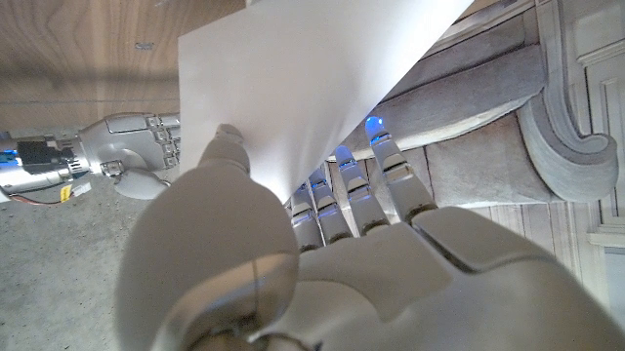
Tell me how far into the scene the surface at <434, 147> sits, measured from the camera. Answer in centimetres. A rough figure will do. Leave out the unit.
50
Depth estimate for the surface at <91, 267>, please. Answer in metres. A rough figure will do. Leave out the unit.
0.62
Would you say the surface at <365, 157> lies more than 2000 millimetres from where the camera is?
No
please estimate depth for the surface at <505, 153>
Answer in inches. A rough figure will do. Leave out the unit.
17
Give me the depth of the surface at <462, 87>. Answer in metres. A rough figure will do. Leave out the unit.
0.45
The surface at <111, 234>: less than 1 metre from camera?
Yes
